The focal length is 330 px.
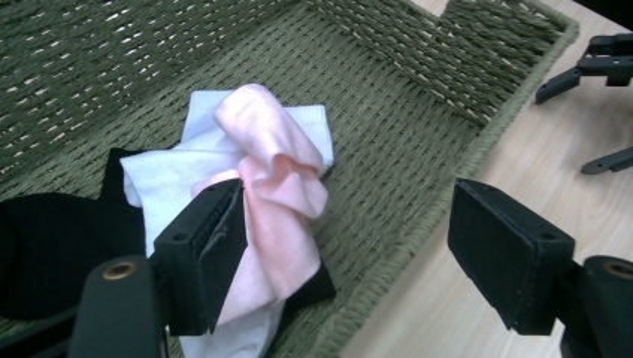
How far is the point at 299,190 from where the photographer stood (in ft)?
0.610

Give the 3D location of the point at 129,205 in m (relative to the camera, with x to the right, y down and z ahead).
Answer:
(-0.132, 0.018, 0.227)

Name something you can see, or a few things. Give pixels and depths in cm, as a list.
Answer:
- black cloth (51,246): 20.8 cm
- white cloth (167,179): 21.8 cm
- pink cloth (276,185): 18.5 cm

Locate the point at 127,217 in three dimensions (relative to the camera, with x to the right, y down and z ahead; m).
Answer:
(-0.125, 0.025, 0.213)

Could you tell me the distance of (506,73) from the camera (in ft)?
0.831

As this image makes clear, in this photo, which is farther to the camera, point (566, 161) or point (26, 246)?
point (566, 161)

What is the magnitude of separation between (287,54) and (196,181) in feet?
0.567

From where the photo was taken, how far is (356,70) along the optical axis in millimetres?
323

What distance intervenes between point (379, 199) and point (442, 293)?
8.4cm

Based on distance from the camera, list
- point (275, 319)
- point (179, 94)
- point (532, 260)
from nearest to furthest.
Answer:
point (532, 260), point (275, 319), point (179, 94)

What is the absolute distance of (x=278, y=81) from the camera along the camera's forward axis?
0.309 m

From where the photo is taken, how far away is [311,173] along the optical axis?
0.675ft

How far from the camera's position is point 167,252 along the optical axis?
66 mm

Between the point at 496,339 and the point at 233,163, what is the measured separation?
8.86 inches

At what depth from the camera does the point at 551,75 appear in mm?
357

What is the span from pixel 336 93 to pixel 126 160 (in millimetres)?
187

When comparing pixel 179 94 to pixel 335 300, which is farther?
pixel 179 94

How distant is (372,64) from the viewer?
331 mm
